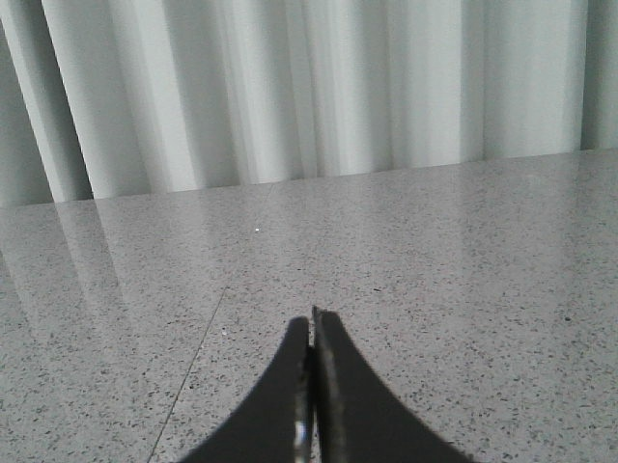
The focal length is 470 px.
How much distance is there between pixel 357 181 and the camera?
66.3 cm

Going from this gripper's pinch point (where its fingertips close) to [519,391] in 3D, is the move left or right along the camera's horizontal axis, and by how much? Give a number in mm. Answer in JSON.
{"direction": "right", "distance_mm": 107}

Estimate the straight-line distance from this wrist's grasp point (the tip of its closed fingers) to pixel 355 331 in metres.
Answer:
0.204

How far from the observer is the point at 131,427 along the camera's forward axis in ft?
0.831

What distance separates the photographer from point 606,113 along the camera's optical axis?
669 millimetres

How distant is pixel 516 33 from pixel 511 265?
40.6 centimetres

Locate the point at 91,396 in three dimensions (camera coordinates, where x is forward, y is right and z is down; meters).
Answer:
(0.282, -0.126, 0.104)

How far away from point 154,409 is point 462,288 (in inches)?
8.76

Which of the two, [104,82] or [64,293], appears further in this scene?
[104,82]

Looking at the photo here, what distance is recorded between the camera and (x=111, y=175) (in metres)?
0.734

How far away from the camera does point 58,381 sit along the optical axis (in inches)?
11.81

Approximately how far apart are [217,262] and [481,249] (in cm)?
23.7

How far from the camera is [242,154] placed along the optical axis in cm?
74.0

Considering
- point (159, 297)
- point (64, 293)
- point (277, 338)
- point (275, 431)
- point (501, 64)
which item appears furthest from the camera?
point (501, 64)

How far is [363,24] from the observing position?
0.641m

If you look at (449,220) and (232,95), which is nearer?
(449,220)

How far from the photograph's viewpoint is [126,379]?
0.961 ft

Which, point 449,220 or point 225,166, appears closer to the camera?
point 449,220

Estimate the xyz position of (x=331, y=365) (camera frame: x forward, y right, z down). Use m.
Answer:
(0.088, 0.005, 0.027)

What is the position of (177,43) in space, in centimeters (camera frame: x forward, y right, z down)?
(65.4, -17.6, -24.1)

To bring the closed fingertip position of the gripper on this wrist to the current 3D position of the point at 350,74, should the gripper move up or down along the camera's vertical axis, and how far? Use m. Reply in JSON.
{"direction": "up", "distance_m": 0.234}

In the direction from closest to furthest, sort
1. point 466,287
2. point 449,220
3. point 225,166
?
point 466,287 → point 449,220 → point 225,166

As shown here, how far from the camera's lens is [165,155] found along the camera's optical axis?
28.44 inches

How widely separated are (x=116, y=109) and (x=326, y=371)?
28.18 inches

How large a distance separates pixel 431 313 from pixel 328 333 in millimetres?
240

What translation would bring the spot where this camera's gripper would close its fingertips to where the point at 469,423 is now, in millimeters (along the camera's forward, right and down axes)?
(113, 76, 66)

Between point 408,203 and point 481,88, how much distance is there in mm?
247
